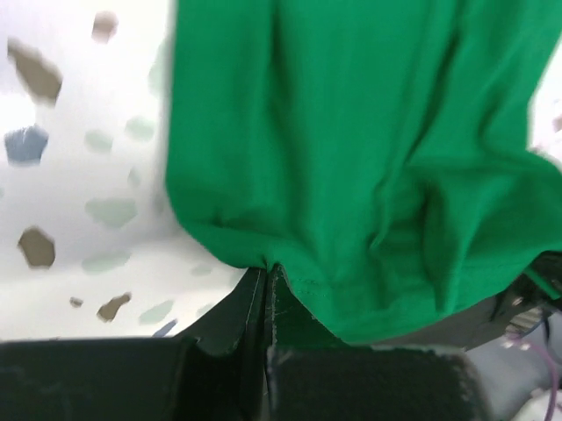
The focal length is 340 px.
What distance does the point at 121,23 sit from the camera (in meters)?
0.12

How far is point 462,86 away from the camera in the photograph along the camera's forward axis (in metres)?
0.20

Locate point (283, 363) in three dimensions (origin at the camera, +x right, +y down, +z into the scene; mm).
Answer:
(0, 14, 32)

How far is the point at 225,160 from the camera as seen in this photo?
0.504 feet

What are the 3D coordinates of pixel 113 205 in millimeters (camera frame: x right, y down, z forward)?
(-75, -3, 147)

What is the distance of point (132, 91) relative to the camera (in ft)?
0.42

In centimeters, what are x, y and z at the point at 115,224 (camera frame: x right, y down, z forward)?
(-7.6, 0.5, 15.2)

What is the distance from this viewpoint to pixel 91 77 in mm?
122

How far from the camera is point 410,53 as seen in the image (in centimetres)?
17.1

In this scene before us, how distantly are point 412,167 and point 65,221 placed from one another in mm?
183

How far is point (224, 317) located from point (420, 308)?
155 mm

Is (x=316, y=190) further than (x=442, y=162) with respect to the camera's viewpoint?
No

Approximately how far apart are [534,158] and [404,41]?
0.12m

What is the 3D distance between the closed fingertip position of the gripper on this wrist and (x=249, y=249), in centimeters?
1.6

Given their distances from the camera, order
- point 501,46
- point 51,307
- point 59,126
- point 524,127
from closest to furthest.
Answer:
point 59,126
point 51,307
point 501,46
point 524,127

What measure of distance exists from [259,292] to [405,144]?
136 mm

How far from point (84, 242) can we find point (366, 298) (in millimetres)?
148

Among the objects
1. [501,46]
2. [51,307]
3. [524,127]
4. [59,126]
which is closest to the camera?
[59,126]

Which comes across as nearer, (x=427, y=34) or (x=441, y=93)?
(x=427, y=34)

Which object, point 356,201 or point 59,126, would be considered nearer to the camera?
point 59,126

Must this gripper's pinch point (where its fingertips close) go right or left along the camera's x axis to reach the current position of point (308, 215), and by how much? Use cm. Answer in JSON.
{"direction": "right", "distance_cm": 2.0}

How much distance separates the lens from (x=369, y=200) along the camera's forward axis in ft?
0.67

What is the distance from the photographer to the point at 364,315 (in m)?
0.20

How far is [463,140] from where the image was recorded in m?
0.21

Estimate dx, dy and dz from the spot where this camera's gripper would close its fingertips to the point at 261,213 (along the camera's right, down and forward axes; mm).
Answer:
(-5, -24, 25)

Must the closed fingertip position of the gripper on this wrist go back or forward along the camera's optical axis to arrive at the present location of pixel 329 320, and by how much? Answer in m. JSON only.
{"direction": "forward", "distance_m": 0.039}

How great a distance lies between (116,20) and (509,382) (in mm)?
682
